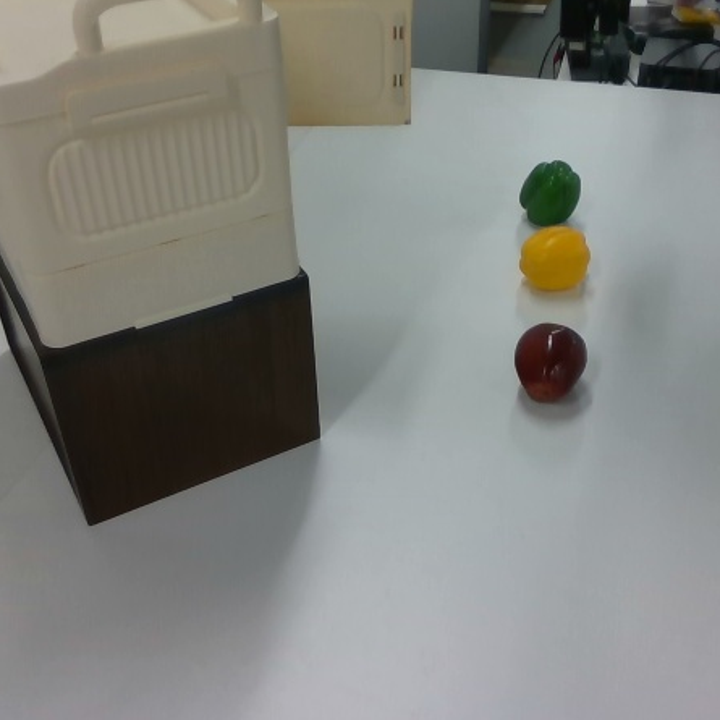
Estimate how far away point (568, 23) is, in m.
1.12
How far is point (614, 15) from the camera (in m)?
1.20
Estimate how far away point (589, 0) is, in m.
1.12
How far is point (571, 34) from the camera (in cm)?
111.3
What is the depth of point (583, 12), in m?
1.09
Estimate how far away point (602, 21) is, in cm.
120.9
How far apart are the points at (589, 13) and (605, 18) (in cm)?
9.6
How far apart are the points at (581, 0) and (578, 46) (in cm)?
6.4
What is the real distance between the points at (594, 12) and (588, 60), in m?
0.06
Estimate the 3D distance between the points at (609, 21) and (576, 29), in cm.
11.8
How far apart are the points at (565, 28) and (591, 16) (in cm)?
3.5
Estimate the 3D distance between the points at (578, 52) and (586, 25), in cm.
3.3
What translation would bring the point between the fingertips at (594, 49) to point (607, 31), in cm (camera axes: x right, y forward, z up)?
2.2, 2.4, 2.9
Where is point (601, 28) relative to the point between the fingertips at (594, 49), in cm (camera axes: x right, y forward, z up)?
1.4, 2.6, 3.3
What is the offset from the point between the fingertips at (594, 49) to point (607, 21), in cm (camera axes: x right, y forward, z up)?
2.0, 1.6, 3.8
